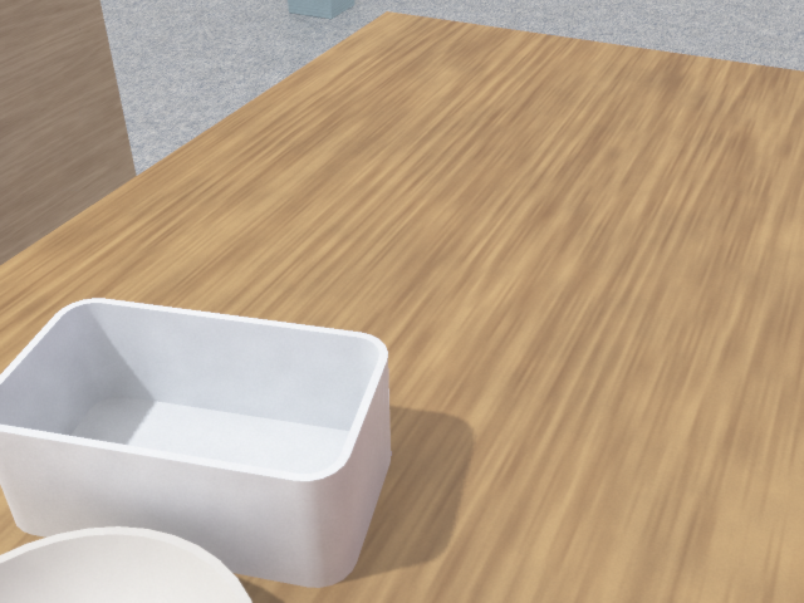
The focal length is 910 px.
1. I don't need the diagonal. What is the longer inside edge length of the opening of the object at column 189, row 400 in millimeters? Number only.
120
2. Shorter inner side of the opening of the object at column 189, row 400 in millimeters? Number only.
67
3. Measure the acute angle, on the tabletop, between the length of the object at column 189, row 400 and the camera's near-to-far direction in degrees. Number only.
76
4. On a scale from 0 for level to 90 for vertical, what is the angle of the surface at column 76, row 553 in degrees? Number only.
66
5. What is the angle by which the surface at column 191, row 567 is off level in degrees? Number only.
67
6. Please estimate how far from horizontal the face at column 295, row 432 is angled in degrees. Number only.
0
